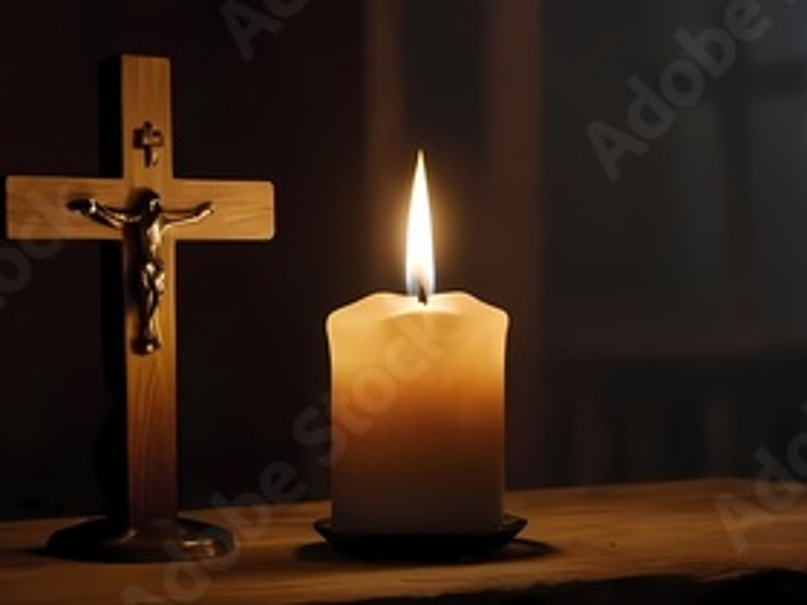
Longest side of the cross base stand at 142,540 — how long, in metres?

The longest visible dimension of the cross base stand at 142,540 is 0.07m.

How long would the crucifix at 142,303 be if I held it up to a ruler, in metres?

Measured end to end, the crucifix at 142,303 is approximately 0.20m.

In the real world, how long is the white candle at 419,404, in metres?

Along its longest axis, the white candle at 419,404 measures 0.15m.

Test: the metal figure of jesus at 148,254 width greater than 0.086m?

No.

